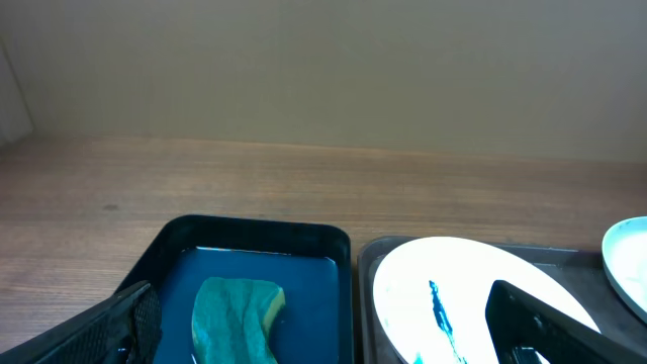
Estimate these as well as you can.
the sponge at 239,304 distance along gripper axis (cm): 12
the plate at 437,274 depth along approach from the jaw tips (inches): 8
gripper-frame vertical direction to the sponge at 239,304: down
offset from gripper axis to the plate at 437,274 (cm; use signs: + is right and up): (12, -16)
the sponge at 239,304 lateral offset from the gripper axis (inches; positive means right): -3
